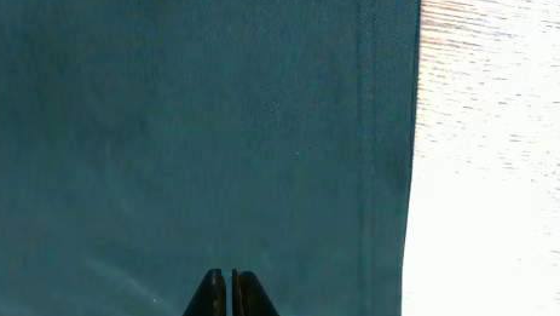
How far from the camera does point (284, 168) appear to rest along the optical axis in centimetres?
17.6

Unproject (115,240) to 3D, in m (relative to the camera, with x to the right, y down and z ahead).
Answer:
(-0.088, 0.044, 0.202)

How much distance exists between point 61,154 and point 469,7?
18.1 cm

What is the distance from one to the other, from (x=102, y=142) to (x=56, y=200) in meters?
0.05

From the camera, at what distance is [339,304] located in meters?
0.22

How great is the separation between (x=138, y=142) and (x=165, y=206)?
3.6 centimetres

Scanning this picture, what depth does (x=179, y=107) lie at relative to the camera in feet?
0.54

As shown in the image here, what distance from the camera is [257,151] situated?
17.2 centimetres

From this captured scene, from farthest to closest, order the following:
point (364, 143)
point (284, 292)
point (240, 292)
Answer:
point (284, 292) > point (364, 143) > point (240, 292)

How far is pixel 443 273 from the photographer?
20.2 cm

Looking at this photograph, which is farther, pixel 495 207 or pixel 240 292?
pixel 495 207

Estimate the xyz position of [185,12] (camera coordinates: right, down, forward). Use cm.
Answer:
(-3.6, -5.5, 14.4)

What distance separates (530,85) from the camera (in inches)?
6.07

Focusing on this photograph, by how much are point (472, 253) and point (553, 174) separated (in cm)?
4.9

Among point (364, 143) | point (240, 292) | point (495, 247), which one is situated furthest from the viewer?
point (495, 247)

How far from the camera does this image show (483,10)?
0.465 ft

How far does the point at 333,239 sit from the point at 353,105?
0.226ft

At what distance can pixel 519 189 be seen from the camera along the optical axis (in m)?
0.18

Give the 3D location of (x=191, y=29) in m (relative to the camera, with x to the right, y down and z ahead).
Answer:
(-0.034, -0.049, 0.147)

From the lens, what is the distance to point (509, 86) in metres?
0.15

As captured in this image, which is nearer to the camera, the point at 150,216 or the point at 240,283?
the point at 240,283

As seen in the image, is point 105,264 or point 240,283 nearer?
point 240,283

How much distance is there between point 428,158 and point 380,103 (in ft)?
0.11
